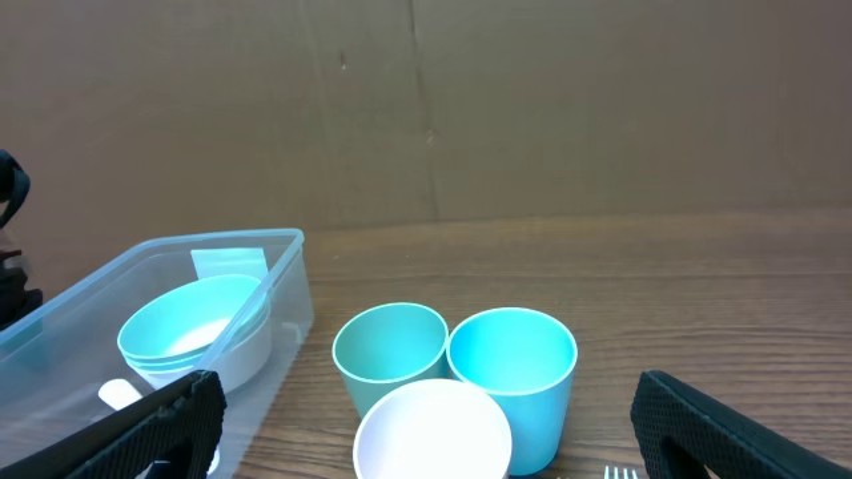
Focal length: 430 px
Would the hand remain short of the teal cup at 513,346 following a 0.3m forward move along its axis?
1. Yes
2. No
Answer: 2.
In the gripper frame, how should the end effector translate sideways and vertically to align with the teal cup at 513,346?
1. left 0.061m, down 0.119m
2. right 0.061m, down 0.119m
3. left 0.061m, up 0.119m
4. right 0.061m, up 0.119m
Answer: 2.
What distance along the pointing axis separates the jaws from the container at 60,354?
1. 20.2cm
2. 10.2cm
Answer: 1.
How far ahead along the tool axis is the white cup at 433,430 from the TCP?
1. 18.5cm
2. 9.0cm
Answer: 2.
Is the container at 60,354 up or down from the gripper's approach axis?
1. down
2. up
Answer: 1.
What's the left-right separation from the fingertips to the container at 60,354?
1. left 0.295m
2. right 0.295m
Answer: 1.
